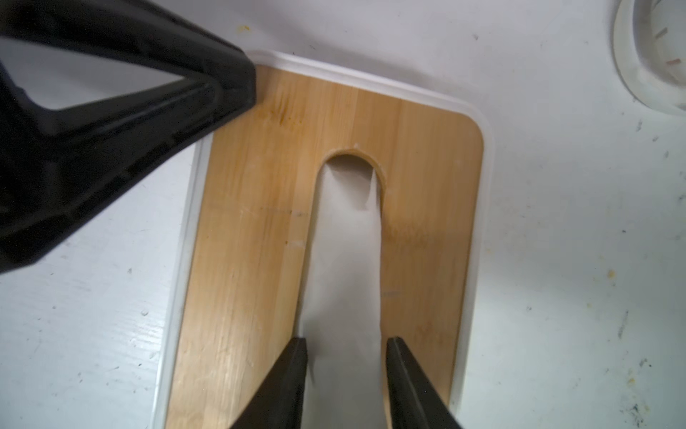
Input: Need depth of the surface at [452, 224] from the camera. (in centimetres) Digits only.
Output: 10.8
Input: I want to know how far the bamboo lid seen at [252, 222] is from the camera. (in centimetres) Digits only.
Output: 9.7
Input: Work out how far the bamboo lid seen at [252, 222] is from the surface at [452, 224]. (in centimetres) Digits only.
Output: 8.6
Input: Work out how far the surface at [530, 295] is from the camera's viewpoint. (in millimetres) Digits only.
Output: 178
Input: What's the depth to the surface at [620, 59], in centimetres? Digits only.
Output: 19.1
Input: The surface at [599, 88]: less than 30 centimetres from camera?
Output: Yes
